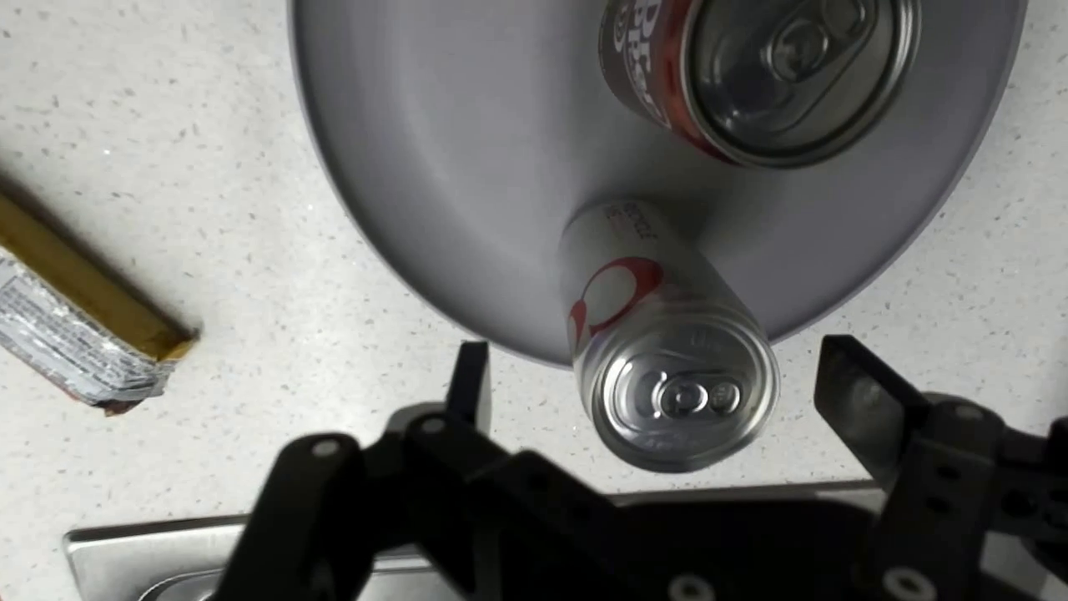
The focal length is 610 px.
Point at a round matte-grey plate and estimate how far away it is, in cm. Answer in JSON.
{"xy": [476, 132], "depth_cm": 23.9}
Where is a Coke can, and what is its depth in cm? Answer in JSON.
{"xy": [677, 370], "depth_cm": 16.6}
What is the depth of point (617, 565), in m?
0.072
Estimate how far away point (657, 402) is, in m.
0.169
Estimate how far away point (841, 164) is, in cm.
25.4
